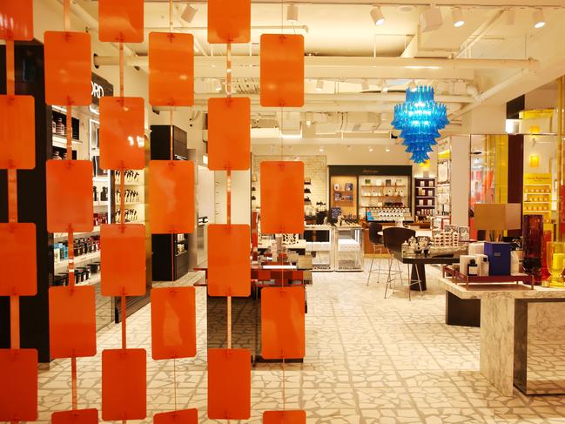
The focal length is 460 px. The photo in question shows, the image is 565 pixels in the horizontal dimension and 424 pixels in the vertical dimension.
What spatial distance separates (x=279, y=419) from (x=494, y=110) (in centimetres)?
886

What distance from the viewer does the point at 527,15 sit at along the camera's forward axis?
5.49 m

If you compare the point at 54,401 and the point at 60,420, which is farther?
the point at 54,401

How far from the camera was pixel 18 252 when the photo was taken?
216 cm

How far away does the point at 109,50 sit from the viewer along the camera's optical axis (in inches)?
249

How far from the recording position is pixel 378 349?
4.61 meters

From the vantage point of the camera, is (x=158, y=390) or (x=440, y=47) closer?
(x=158, y=390)

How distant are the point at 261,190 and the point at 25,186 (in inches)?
113

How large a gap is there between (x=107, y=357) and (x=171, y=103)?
4.04 ft

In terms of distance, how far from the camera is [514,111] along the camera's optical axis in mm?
9375

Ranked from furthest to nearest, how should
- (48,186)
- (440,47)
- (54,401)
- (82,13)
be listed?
(440,47) → (82,13) → (54,401) → (48,186)

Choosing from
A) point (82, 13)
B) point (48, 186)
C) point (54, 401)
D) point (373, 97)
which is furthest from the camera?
point (373, 97)

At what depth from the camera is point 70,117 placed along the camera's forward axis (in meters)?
2.12

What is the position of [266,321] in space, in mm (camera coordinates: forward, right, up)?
(2174, -74, -516)

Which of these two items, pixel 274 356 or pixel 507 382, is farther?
pixel 507 382

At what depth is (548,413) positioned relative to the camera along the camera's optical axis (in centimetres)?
321

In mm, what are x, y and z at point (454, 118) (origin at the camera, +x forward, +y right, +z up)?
(10812, 4013, 2179)

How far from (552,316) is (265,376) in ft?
7.52

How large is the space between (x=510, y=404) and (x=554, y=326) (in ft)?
2.33

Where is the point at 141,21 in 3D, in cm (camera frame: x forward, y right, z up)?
(222, -68, 92)

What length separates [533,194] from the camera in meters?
8.99

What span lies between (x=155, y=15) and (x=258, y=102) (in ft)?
11.3

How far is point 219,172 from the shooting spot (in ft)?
38.7
